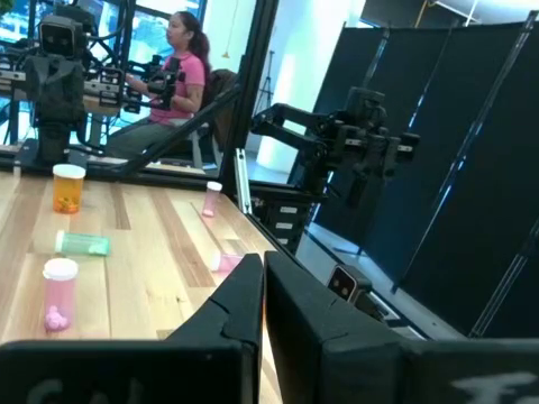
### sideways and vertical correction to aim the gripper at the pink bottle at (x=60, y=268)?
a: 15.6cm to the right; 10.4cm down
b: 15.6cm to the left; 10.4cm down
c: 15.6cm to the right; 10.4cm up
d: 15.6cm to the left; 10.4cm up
b

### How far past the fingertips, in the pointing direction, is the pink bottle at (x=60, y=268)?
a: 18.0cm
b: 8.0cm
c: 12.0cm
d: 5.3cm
a

